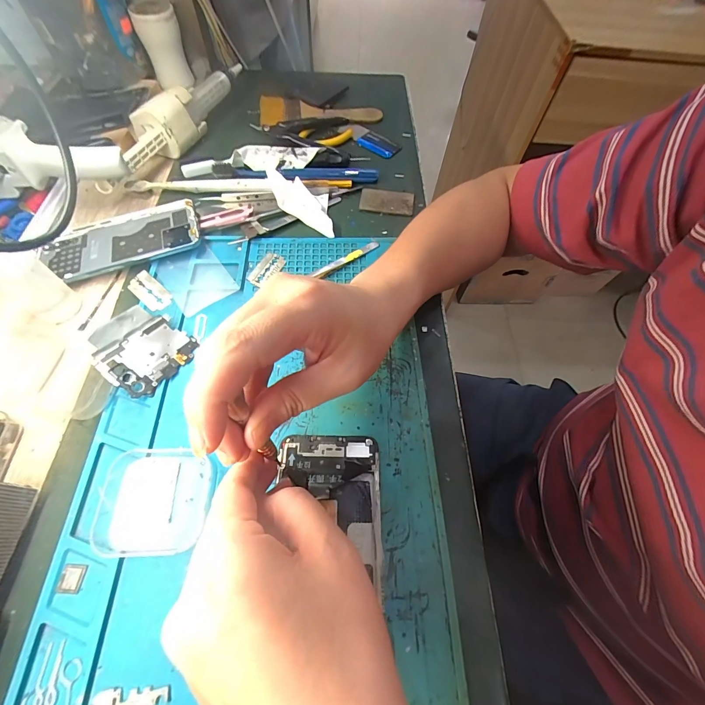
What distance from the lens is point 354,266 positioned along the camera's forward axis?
332 mm

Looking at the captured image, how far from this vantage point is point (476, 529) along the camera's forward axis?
22.6 cm

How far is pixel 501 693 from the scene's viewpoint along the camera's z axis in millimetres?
190

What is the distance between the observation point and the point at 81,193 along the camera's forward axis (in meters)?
0.378

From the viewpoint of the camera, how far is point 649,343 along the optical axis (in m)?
0.252

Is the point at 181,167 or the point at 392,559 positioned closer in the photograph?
the point at 392,559

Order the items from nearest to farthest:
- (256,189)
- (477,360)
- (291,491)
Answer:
1. (291,491)
2. (256,189)
3. (477,360)

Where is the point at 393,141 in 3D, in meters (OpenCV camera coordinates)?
(0.054, -0.278, 0.436)

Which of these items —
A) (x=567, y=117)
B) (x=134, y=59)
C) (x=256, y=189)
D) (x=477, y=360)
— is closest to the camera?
(x=256, y=189)

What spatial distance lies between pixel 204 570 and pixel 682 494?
301 mm

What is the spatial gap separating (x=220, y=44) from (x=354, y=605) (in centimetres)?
67.7

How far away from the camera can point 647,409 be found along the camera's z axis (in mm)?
258

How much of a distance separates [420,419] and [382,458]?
0.043 meters

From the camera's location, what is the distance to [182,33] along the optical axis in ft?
1.493

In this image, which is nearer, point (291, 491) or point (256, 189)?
point (291, 491)

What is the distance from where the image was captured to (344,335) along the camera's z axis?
0.167 metres

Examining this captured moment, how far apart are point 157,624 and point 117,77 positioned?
0.605m

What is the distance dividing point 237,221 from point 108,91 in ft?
0.980

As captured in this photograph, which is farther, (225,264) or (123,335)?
(225,264)

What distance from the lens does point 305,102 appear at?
46.9 centimetres

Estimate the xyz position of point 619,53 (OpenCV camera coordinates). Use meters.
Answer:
(0.461, -0.517, 0.572)

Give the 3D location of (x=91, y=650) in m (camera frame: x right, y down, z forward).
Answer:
(-0.148, 0.169, 0.188)

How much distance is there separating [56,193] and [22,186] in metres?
0.026
